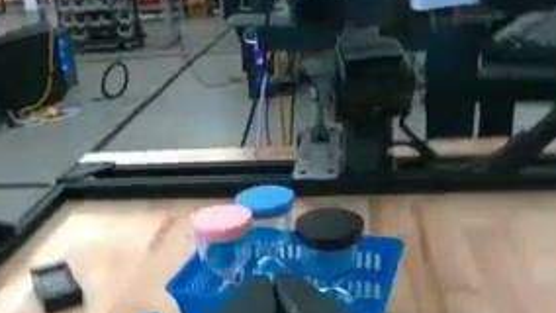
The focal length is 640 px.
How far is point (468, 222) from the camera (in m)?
0.62
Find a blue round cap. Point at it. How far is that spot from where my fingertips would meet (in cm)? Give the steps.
Where the fingertips would meet: at (274, 298), depth ≈ 11.0 cm
Blue round cap: at (269, 200), depth ≈ 46.9 cm
Ahead = object depth - fingertip depth = 46.9 - 11.0 = 35.9 cm
Right of the fingertips ≈ 3.0 cm
Down from the fingertips ≈ -1.0 cm
Total distance = √(ahead² + right² + down²) = √(35.9² + 3.0² + (-1.0)²) = 36.0 cm
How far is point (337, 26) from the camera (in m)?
0.47
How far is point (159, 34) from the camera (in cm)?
556.9
